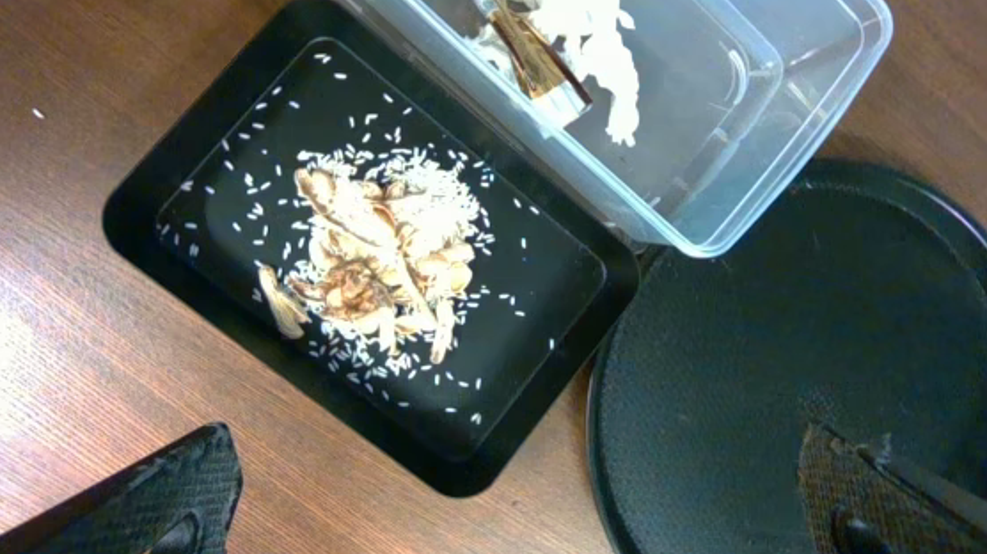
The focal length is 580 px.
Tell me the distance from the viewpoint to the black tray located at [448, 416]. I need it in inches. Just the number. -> 14.8
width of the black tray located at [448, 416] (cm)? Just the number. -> 19.8
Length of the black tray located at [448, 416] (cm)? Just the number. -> 28.0
